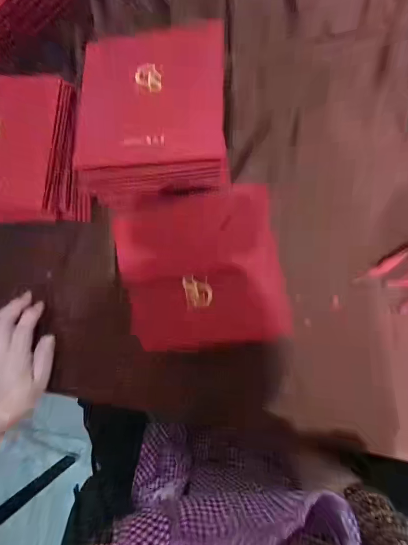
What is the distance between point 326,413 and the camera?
35.0 cm

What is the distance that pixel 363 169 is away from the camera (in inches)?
13.29

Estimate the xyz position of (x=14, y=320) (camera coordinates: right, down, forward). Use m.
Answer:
(-0.222, 0.056, 0.342)

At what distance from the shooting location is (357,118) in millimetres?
327

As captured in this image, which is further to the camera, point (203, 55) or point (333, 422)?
point (333, 422)

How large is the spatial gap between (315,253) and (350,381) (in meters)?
0.158

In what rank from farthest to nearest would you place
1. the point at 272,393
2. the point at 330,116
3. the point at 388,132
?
1. the point at 272,393
2. the point at 330,116
3. the point at 388,132

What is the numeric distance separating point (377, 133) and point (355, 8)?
0.425 ft

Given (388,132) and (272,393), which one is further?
(272,393)

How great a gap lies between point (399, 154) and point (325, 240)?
0.119 metres

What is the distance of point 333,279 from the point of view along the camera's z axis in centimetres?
36.8

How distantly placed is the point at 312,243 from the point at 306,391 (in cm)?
18.9

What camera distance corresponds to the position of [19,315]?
348 millimetres

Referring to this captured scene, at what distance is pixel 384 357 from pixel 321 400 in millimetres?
91

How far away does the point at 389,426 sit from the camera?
12.14 inches

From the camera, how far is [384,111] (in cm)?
30.7

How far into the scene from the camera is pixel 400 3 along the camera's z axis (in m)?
0.287

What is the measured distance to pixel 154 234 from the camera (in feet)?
0.944

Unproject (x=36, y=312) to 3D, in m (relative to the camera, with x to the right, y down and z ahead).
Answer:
(-0.202, 0.048, 0.353)

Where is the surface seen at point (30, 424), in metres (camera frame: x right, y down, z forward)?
(-0.532, 0.467, 0.902)

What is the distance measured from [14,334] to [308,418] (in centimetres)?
36.3

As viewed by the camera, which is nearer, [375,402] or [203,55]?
[203,55]

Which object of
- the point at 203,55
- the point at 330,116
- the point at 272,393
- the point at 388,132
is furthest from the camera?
the point at 272,393
